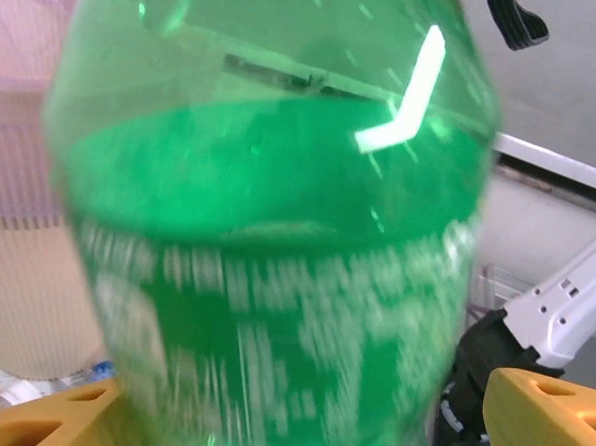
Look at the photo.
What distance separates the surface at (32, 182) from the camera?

Approximately 28.6 cm

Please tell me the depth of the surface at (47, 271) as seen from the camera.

Approximately 34.2 cm

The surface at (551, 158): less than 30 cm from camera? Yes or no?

No

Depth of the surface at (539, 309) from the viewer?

Approximately 37.8 cm

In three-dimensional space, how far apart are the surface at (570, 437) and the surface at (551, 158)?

Approximately 70.8 cm

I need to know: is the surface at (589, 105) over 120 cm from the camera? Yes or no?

No

